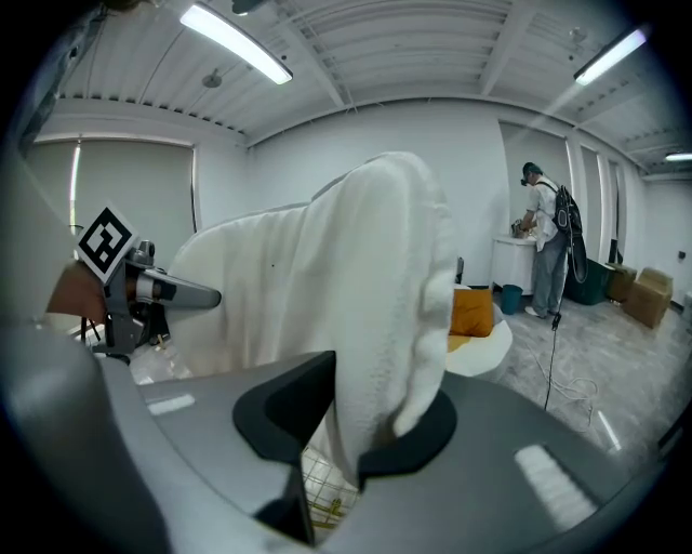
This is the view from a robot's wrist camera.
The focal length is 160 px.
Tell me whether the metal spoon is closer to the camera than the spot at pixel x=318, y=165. I can't spot any metal spoon.
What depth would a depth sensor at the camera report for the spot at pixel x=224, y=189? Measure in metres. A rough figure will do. The spot at pixel x=224, y=189 lies at roughly 2.1 metres from the camera.
